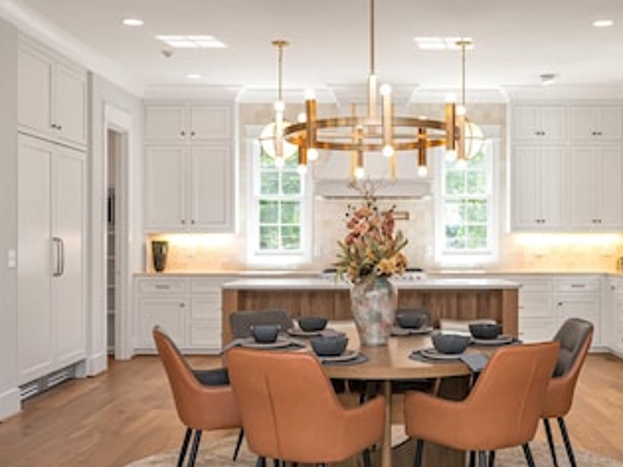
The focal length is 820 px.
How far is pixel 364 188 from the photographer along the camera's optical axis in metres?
8.22

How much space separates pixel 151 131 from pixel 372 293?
557cm

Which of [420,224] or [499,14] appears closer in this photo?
[499,14]

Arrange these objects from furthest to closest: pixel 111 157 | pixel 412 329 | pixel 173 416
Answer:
pixel 111 157 > pixel 173 416 > pixel 412 329

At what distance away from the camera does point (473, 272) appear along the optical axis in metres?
8.64

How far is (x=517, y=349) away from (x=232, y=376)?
1107mm

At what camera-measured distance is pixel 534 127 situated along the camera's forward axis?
8.57 m

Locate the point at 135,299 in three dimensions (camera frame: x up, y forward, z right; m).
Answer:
(-0.68, 8.59, -1.78)

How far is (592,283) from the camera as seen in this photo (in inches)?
326

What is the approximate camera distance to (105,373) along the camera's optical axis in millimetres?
7594

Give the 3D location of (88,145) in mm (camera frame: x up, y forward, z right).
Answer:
(751, 7303, -1902)

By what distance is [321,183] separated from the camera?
28.1 ft

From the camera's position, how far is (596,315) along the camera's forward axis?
8247 millimetres

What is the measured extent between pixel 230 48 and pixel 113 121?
162cm

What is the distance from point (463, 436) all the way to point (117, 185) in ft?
19.5

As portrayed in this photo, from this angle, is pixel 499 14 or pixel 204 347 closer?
pixel 499 14

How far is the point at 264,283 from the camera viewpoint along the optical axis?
696 cm

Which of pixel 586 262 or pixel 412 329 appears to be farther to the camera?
pixel 586 262

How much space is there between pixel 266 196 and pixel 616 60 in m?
3.93

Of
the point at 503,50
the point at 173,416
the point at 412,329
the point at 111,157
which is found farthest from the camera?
the point at 111,157

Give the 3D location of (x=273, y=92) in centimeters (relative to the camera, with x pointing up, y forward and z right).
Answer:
(151, 889, -39)

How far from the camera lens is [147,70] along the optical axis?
315 inches

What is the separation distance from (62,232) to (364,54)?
2.89 metres
